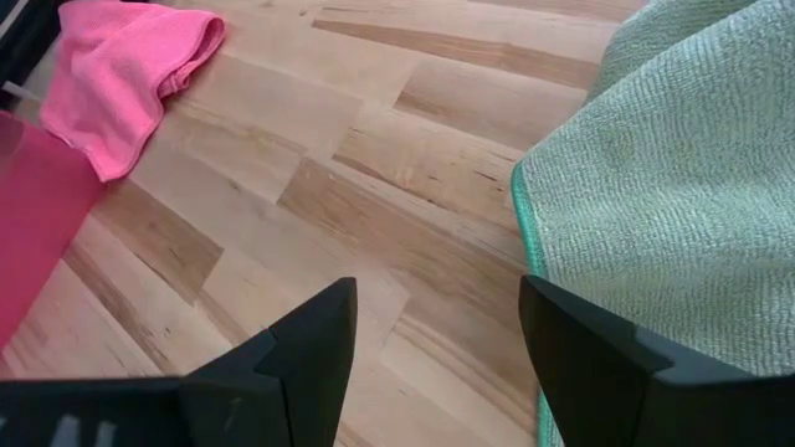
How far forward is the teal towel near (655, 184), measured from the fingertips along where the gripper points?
Still 51mm.
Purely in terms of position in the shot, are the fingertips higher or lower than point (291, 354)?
The fingertips are higher in the shot.
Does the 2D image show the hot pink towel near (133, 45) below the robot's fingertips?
No.
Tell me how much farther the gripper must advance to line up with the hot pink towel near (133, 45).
Something like 297mm.
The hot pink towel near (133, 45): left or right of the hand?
Left, no doubt.
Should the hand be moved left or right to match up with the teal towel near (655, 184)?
I'd say right.
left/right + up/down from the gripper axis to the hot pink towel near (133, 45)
Move the gripper 255mm to the left and 82mm up.
